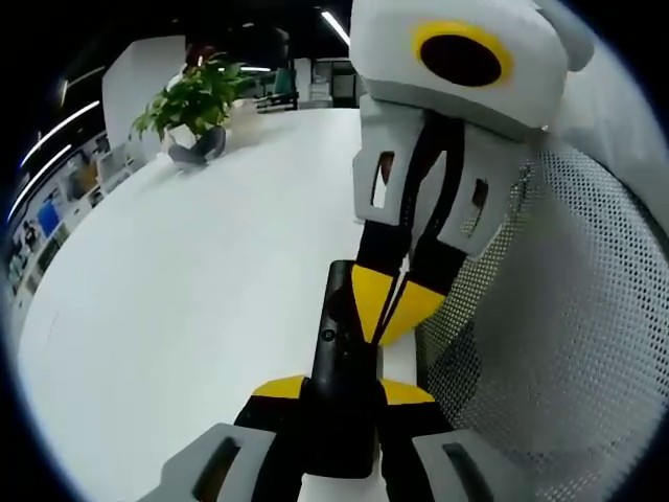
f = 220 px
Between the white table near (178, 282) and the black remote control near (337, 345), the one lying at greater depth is the white table.
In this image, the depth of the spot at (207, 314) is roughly 16.1cm.
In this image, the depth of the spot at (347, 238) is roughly 22.7cm.
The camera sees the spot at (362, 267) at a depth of 11.7cm.
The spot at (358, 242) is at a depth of 22.3cm.
